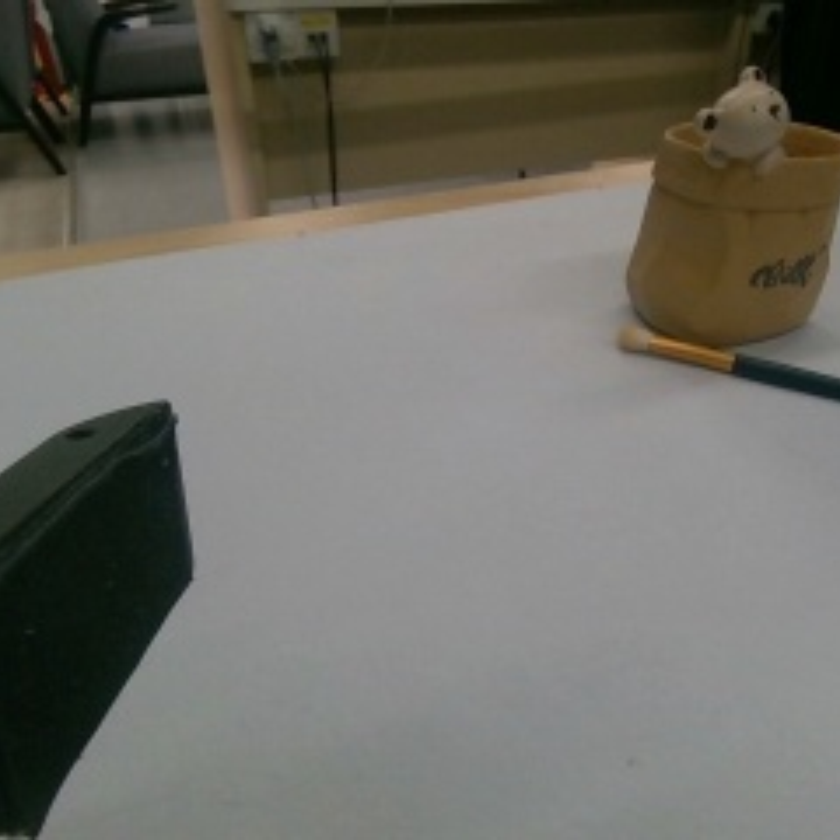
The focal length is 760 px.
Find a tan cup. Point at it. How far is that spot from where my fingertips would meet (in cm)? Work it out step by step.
Where the fingertips would meet: at (549, 433), depth ≈ 11.2 cm
Tan cup: at (726, 271), depth ≈ 29.7 cm
Ahead = object depth − fingertip depth = 29.7 − 11.2 = 18.5 cm
Right of the fingertips ≈ 8.6 cm
Down from the fingertips ≈ -6.0 cm
Straight-line distance = √(ahead² + right² + down²) = √(18.5² + 8.6² + (-6.0)²) = 21.3 cm
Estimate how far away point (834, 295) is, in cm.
36.4
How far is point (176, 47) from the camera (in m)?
3.212
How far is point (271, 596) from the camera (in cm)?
20.3
